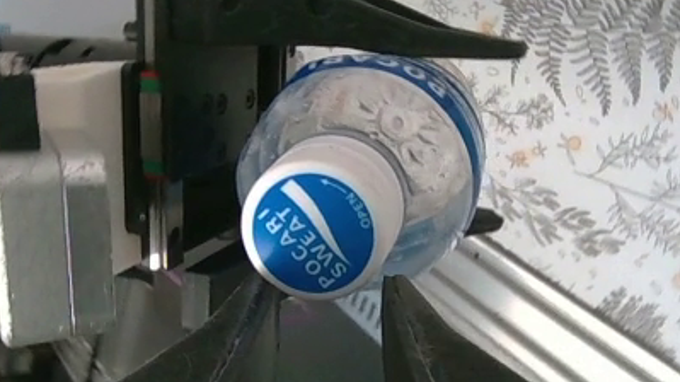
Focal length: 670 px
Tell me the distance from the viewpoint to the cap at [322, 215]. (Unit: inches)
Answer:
5.1 inches
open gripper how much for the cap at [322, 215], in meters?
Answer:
0.035 meters
